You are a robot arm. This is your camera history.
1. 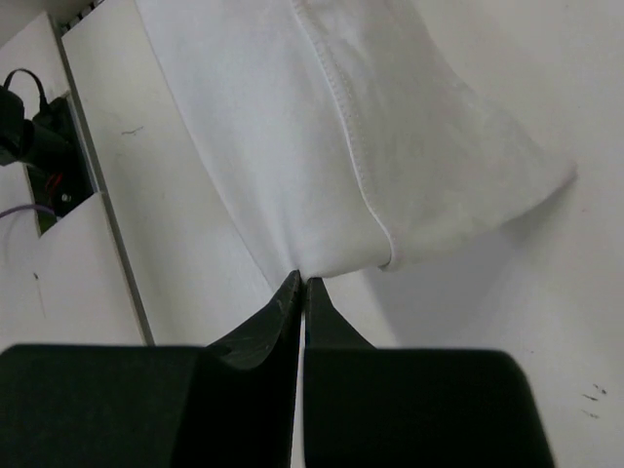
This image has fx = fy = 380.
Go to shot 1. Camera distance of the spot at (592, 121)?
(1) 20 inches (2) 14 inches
2
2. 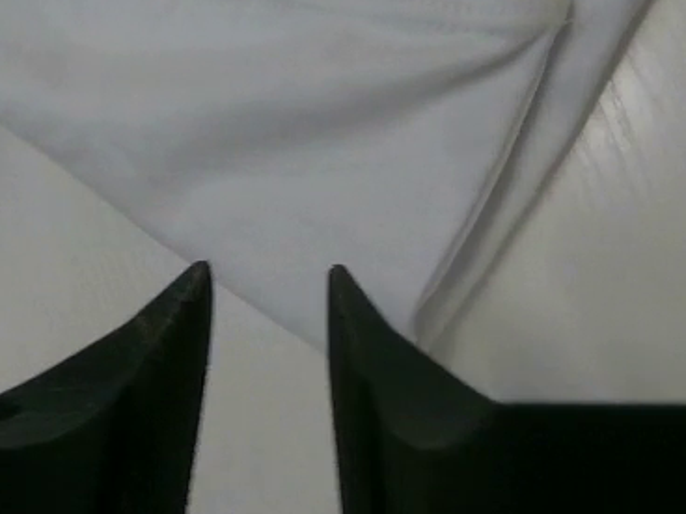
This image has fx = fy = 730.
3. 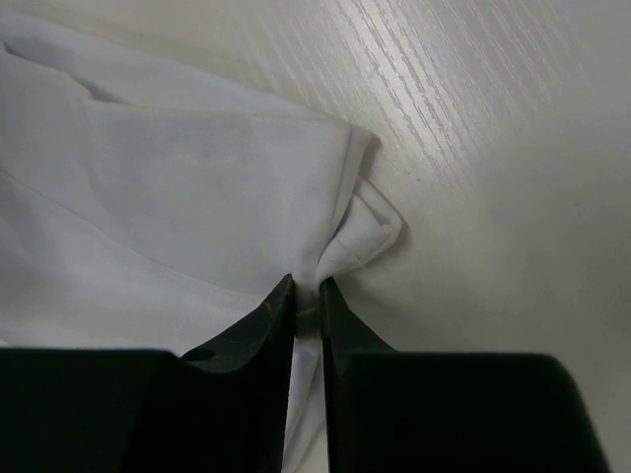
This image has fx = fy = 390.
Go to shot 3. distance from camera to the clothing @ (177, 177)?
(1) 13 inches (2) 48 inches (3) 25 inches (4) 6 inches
4
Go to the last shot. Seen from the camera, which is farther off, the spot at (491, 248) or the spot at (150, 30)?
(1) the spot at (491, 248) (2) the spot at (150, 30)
2
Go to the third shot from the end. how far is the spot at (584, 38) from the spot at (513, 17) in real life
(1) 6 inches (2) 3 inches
2
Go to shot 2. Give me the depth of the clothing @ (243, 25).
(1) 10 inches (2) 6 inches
1
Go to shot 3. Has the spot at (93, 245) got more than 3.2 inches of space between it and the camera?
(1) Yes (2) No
1
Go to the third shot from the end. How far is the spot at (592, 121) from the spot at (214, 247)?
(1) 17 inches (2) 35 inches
1
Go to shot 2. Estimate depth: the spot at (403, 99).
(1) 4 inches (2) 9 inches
2
